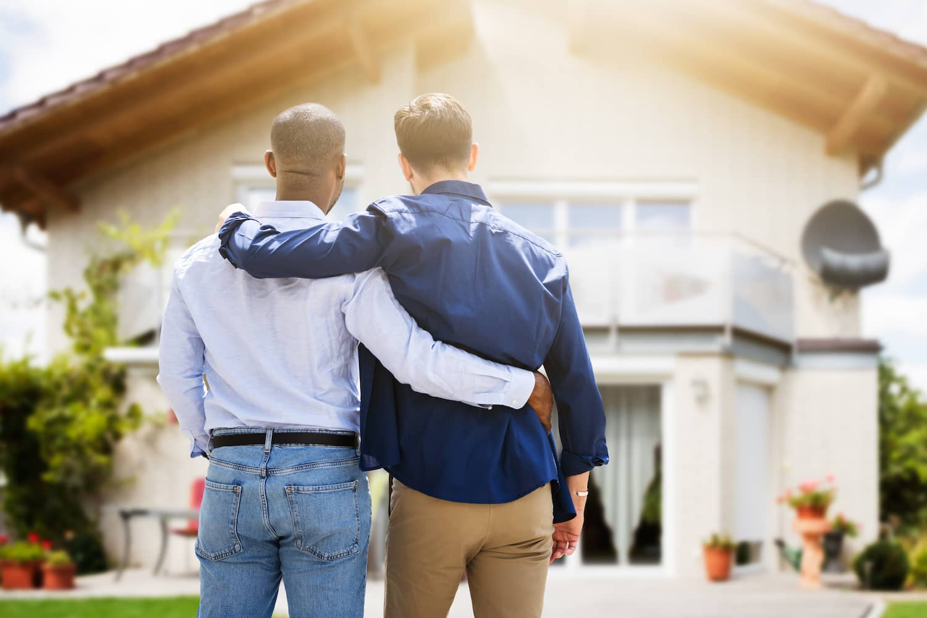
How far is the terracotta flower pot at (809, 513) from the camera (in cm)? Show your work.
Edge pixels: (795, 512), (826, 513)
Physical span ~ 33.3 cm
Span in the image = sqrt((826 - 795)**2 + (513 - 512)**2) = 31 px
Focal length ~ 980 px
Distance = focal length * physical span / span in the image = 980 * 33.3 / 31 = 1052.7 cm
